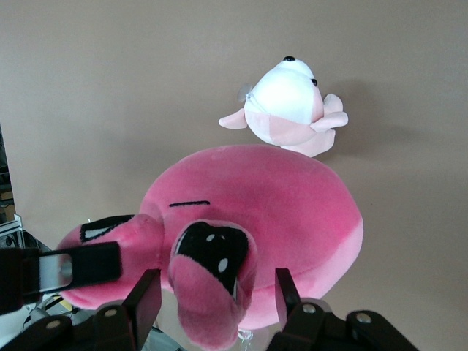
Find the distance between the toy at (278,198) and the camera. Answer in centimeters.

17.8 centimetres

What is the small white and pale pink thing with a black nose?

It's a small plush animal toy.

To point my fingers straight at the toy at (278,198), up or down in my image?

up

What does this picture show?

A wrist-camera view of dark gripper parts in front of two plush toys lying on a plain greyish-beige surface.

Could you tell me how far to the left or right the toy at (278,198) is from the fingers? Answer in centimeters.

3.8 centimetres right

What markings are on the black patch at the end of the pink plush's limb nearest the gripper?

It has white oval spots on it.

